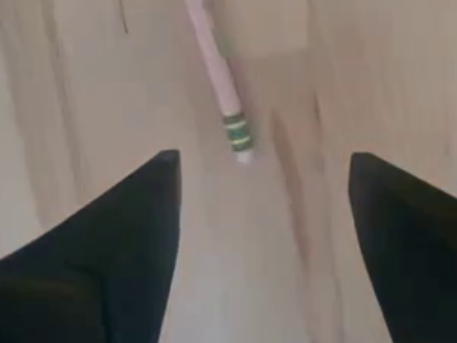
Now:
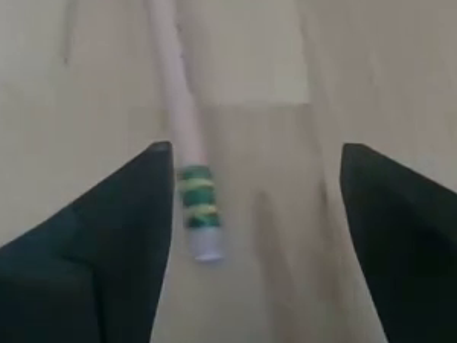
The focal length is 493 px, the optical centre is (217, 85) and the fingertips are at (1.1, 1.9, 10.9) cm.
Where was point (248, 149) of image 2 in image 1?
[266, 92]
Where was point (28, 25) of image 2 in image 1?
[90, 5]
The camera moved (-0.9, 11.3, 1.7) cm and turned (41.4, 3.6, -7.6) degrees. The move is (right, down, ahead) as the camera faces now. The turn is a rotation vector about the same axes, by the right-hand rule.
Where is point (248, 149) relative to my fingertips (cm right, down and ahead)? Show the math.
Match in image 1: (266, 92)
Lens distortion: small
Without the rotation = (266, 92) rotated by (-41.4, -3.6, 7.6) degrees = (213, 538)
Parallax in y = 538 − 149 = 389 px
Pixels from centre = 538 − 85 = 453 px
Depth = (focal length × move down − pixels from centre × move ahead) ÷ parallax = (493 × 11.3 − 453 × 1.7) ÷ 389 = (5570.9 − 770.1) ÷ 389 = 4800.8 ÷ 389 = 12.3 cm
Right of the camera = (x − centre x) × depth ÷ focal length = (248 − 217) × 12.3 ÷ 493 = 0.8 cm
Down from the camera = (y − centre y) × depth ÷ focal length = (149 − 85) × 12.3 ÷ 493 = 1.6 cm
Offset = (right, down, depth) − fingertips = (0.8, 1.6, 12.3) − (1.1, 1.9, 10.9) = (-0.3, -0.3, 1.4) cm
Is that point where the fingertips would close? maybe
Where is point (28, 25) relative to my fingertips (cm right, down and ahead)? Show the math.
Match in image 1: (90, 5)
Lens distortion: small
Without the rotation = (90, 5) rotated by (-41.4, -3.6, 7.6) degrees = (19, 373)
Parallax in y = 373 − 25 = 348 px
Pixels from centre = 373 − 85 = 288 px
Depth = (focal length × move down − pixels from centre × move ahead) ÷ parallax = (493 × 11.3 − 288 × 1.7) ÷ 348 = (5570.9 − 489.6) ÷ 348 = 5081.3 ÷ 348 = 14.6 cm
Right of the camera = (x − centre x) × depth ÷ focal length = (28 − 217) × 14.6 ÷ 493 = -5.6 cm
Down from the camera = (y − centre y) × depth ÷ focal length = (25 − 85) × 14.6 ÷ 493 = -1.8 cm
Offset = (right, down, depth) − fingertips = (-5.6, -1.8, 14.6) − (1.1, 1.9, 10.9) = (-6.7, -3.7, 3.7) cm
Is that point where the fingertips would close? no
